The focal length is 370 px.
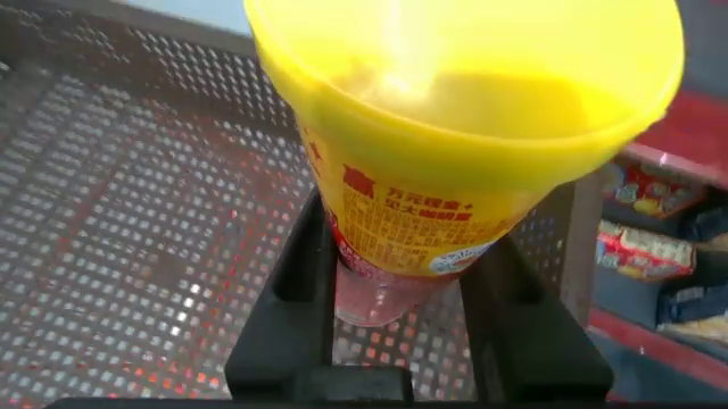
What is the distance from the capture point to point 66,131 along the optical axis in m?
0.33

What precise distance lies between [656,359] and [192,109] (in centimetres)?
67.2

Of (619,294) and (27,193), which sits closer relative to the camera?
(27,193)

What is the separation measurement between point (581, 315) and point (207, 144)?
311 mm

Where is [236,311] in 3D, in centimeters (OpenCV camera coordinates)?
(-9.6, 7.7, 27.8)

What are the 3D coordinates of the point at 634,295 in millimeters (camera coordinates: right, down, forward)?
(398, 128, 541)

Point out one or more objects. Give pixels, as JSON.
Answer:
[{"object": "mesh tray", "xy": [125, 238]}, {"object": "canister", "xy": [432, 148]}]

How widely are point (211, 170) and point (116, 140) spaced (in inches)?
3.64

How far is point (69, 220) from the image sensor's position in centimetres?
29.9

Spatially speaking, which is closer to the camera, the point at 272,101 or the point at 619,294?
the point at 272,101

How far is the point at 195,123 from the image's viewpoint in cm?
33.8

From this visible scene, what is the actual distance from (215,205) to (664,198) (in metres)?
0.63

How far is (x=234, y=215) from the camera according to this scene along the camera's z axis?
0.31m

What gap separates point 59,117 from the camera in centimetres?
33.3

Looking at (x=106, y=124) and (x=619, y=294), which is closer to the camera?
(x=106, y=124)

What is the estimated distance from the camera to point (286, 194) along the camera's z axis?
1.027 ft

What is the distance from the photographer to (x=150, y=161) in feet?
1.06

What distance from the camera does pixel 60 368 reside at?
261 mm
